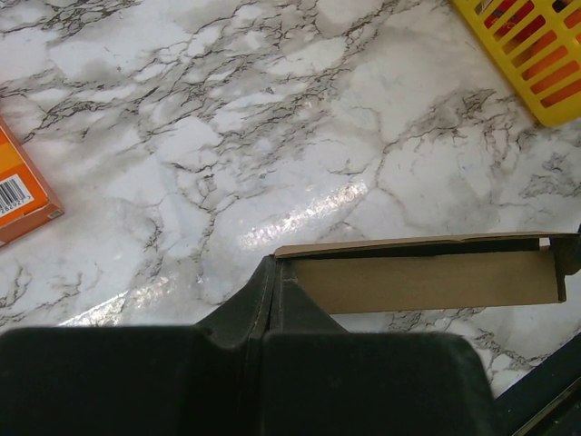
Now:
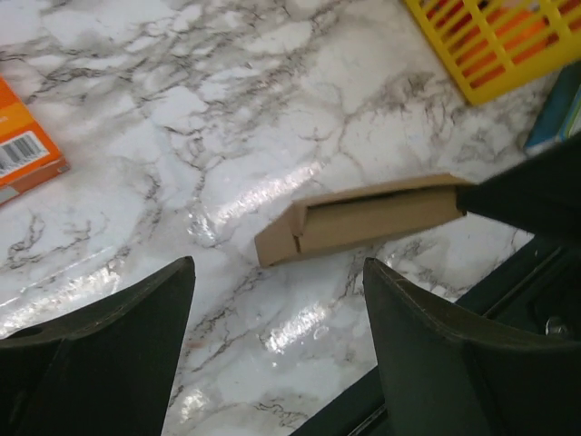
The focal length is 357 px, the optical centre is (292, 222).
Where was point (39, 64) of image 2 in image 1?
[41, 99]
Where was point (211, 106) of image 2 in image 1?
[226, 138]
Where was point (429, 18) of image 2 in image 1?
[488, 26]
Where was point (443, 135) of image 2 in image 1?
[506, 164]
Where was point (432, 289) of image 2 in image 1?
[494, 359]
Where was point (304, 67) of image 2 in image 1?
[336, 90]
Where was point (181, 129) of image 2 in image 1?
[189, 165]
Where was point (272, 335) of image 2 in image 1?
hidden
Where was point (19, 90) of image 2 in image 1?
[17, 128]
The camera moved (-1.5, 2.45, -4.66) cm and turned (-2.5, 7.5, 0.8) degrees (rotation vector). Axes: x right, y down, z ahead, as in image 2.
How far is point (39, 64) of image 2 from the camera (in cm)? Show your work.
Same point in image 1: (41, 99)
Lens distortion: small
Without the rotation = (41, 99) rotated by (2.5, -7.5, -0.8) degrees = (-44, 71)
Disparity in x = -44 - 39 = -83 px
Pixels from centre = -44 - 292 = -336 px
Depth = (focal length · move right - pixels from centre · move ahead) / disparity = (357 · (-1.5) - (-336) · (-4.66)) / (-83) = (-535.5 - 1565.76) / (-83) = -2101.26 / (-83) = 25.3 cm
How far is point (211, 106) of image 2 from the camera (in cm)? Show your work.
Same point in image 1: (226, 138)
Lens distortion: small
Without the rotation = (226, 138) rotated by (2.5, -7.5, -0.8) degrees = (174, 119)
Disparity in x = 174 - 211 = -37 px
Pixels from centre = 174 - 292 = -118 px
Depth = (focal length · move right - pixels from centre · move ahead) / disparity = (357 · (-1.5) - (-118) · (-4.66)) / (-37) = (-535.5 - 549.88) / (-37) = -1085.38 / (-37) = 29.3 cm
